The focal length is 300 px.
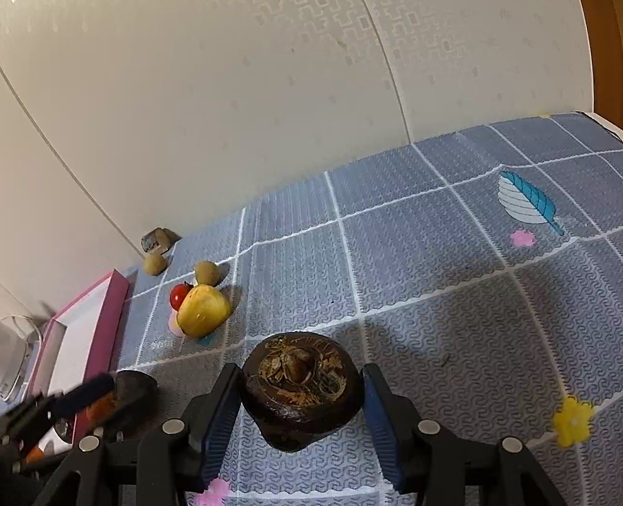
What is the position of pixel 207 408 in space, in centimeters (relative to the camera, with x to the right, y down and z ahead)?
(-3.2, 4.7, 7.7)

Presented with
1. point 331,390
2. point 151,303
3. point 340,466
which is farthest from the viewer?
point 151,303

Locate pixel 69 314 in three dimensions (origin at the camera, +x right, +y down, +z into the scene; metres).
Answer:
(-0.381, 0.083, 0.345)

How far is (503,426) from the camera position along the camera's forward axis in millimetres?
103

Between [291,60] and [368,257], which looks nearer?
[368,257]

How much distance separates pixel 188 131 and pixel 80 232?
0.23m

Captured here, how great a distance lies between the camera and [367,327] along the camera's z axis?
0.18 meters

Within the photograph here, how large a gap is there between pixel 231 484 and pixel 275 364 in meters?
0.10

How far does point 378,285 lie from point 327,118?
197 mm

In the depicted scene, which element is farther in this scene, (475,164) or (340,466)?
(475,164)

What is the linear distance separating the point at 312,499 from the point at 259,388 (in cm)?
7.9

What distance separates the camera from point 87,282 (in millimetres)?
401

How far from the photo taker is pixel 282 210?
1.015ft

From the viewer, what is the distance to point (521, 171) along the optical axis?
0.718 ft

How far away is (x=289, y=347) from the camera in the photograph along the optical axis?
0.366ft

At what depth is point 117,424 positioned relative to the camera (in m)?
0.12

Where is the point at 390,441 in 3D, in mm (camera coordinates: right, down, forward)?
(23, 53, 70)

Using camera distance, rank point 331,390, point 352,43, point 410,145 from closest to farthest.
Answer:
point 331,390
point 352,43
point 410,145

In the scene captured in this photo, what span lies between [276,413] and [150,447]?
0.154 ft

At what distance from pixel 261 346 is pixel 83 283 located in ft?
1.55

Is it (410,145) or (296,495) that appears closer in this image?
(296,495)

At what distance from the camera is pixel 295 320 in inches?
7.90

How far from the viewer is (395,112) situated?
0.973ft
